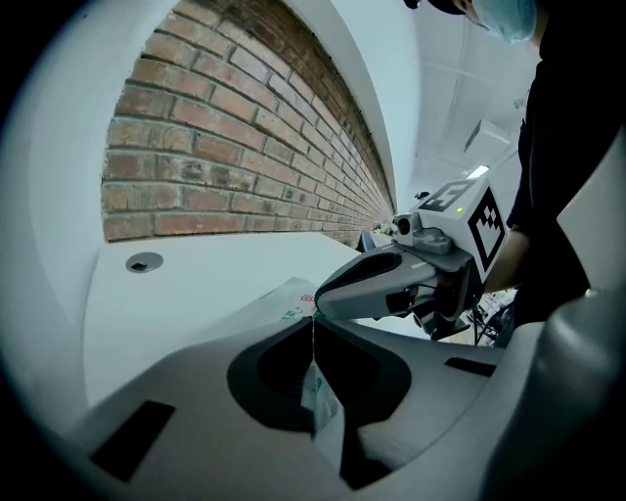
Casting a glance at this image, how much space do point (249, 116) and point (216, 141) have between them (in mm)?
110

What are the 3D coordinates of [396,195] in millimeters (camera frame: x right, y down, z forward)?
(1373, -882, 2187)

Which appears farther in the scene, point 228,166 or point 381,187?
point 381,187

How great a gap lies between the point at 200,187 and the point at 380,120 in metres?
0.864

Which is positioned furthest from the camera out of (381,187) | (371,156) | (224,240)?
(381,187)

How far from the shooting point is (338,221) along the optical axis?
3.371 ft

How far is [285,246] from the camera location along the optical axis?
0.483 meters

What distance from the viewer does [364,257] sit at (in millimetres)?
165

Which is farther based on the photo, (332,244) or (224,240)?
(332,244)

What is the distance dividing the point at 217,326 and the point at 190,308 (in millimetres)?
47

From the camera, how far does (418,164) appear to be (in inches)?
126.78

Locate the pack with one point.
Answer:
[284, 301]

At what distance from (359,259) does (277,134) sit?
1.444ft

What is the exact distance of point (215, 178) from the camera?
11.71 inches

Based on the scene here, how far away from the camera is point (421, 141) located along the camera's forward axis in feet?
8.054

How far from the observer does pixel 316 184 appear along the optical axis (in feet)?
2.084

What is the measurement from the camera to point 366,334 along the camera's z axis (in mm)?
74

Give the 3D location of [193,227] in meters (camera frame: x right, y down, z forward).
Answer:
(-0.297, -0.051, 0.300)
